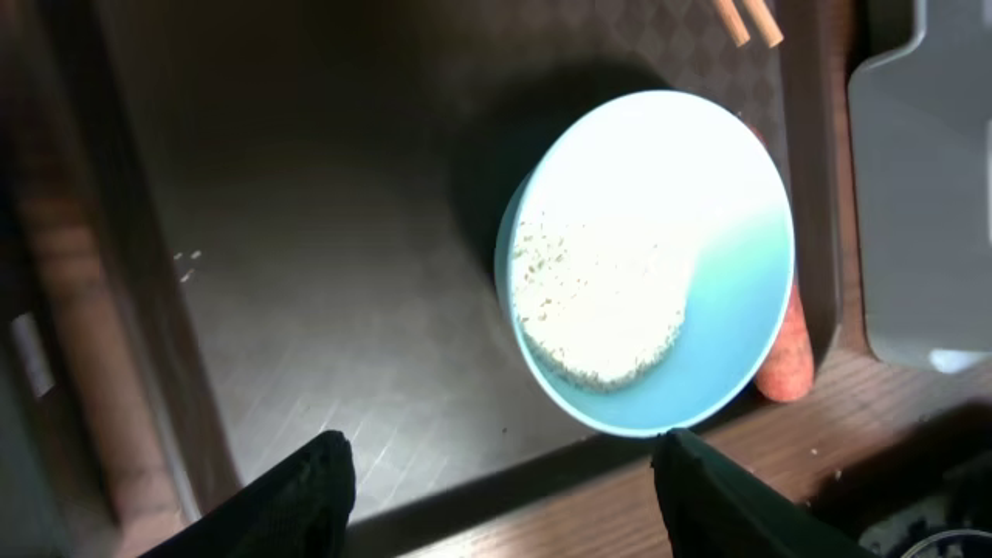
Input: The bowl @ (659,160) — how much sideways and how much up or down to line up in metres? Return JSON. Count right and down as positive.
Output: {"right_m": 0.062, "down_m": -0.028}
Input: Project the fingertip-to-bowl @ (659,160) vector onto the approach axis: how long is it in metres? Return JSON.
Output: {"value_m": 0.125}
